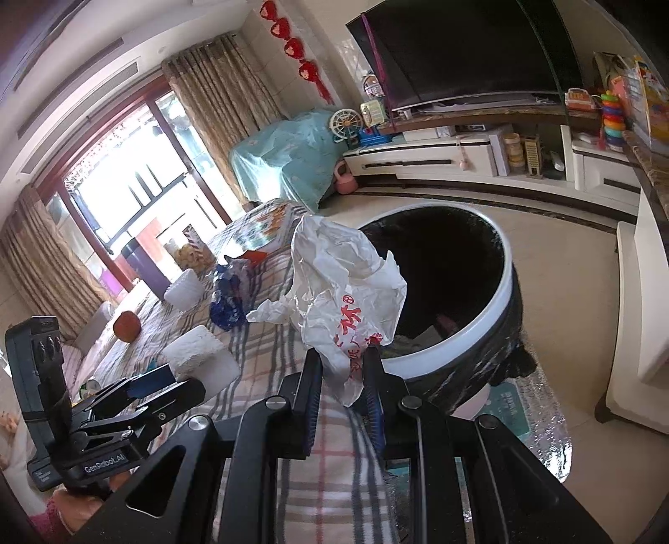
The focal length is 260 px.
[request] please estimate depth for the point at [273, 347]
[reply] 0.242 metres.
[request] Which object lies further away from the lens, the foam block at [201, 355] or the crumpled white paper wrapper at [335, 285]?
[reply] The foam block.
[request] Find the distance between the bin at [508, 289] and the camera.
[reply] 0.147 metres.
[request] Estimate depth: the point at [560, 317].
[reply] 0.531 metres.
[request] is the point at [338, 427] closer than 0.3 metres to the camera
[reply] Yes.
